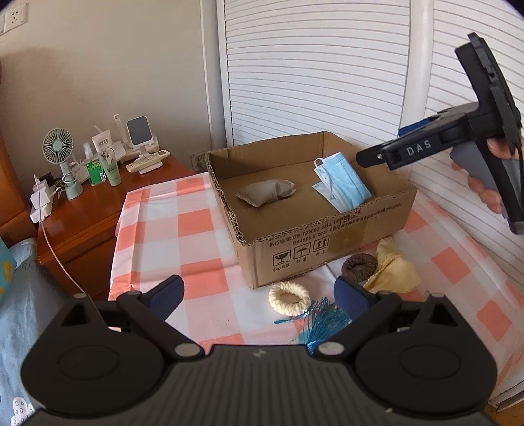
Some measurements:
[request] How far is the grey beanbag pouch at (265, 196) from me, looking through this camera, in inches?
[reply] 14.4 inches.
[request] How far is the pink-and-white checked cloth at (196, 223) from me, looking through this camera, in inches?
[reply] 14.8 inches.
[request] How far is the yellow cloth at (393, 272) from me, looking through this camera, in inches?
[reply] 9.6 inches.
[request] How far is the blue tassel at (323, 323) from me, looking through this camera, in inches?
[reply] 8.2 inches.
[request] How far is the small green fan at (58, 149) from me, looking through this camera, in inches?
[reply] 19.4 inches.
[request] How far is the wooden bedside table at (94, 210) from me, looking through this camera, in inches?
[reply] 20.2 inches.
